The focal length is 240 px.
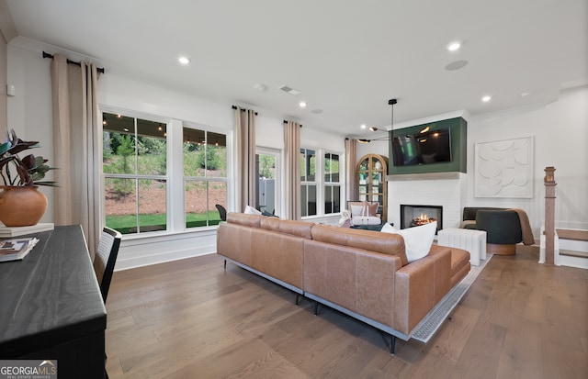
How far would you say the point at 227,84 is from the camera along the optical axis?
151 inches

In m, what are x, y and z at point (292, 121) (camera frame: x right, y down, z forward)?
(-0.03, -1.60, 5.65)

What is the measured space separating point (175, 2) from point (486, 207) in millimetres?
6354

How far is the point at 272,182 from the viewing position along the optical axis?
18.4 ft

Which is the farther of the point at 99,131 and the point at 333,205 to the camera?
the point at 333,205

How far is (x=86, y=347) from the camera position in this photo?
1.61 ft

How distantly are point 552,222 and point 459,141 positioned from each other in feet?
7.18

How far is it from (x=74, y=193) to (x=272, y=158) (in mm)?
3477

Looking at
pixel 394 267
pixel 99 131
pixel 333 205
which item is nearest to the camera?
pixel 394 267

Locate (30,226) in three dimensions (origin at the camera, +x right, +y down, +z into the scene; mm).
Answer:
(-1773, 248, 1618)

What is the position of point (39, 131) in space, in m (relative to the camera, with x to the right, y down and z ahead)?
(-3.07, -0.70, 2.89)

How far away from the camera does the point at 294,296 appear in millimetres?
2570

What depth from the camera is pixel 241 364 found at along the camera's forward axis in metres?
1.59

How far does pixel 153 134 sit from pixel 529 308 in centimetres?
521

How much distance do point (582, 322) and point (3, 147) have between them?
4.34 metres

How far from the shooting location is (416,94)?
4.17 m

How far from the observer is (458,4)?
2.15 meters

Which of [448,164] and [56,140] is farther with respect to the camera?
[448,164]

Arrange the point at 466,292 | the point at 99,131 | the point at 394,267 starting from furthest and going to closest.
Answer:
the point at 99,131 > the point at 466,292 > the point at 394,267

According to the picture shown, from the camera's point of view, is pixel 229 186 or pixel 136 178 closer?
pixel 136 178

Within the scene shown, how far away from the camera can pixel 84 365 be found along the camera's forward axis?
0.48 meters

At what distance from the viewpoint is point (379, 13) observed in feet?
7.47

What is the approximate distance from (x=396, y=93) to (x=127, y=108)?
4.29 metres
